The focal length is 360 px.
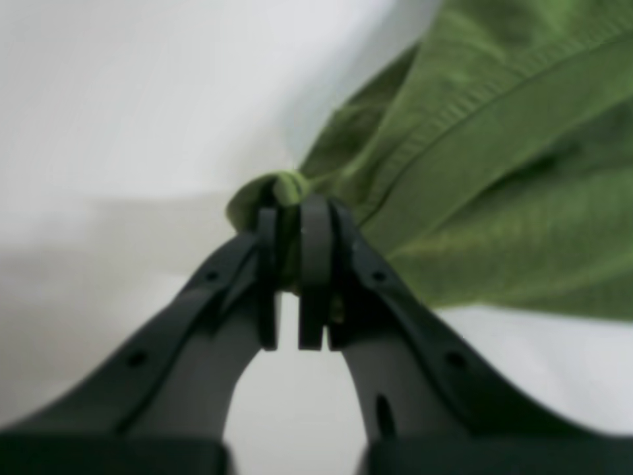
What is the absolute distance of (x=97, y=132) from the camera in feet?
0.663

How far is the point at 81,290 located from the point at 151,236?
5.5 centimetres

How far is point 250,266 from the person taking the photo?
9.2 centimetres

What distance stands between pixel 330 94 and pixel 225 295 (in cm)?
13.6

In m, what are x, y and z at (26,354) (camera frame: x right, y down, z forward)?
(-0.172, 0.070, 0.203)

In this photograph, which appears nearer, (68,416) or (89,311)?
(68,416)

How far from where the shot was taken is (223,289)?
80mm

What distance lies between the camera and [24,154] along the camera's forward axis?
8.13 inches

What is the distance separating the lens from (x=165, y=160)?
0.194 m

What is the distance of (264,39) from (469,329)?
0.177 meters

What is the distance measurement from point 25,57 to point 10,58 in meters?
0.011

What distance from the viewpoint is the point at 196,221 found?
189 mm

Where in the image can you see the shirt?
(532, 164)

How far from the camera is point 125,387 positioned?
5.4cm

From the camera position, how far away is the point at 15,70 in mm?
209

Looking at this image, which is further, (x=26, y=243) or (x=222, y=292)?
(x=26, y=243)

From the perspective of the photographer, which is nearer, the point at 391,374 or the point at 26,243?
the point at 391,374

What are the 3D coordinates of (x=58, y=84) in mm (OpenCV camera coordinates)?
(-153, -91, 206)
